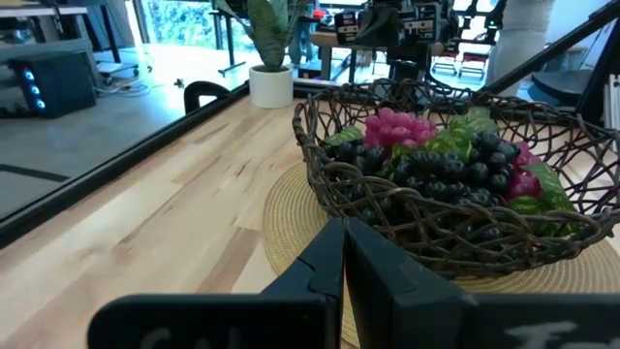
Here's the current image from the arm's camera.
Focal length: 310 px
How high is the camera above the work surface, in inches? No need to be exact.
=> about 9 inches
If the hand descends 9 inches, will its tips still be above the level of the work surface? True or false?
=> false
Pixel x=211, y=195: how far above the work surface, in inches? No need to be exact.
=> about 0 inches
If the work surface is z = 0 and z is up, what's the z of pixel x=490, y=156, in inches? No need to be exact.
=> about 4 inches
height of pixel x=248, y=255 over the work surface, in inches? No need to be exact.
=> about 0 inches
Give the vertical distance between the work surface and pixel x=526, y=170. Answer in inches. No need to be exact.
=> about 3 inches
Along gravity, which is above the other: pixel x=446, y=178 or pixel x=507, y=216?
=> pixel x=507, y=216
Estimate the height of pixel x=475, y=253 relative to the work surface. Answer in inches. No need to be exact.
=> about 3 inches
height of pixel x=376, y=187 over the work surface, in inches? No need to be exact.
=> about 4 inches
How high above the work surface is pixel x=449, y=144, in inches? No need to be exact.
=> about 4 inches
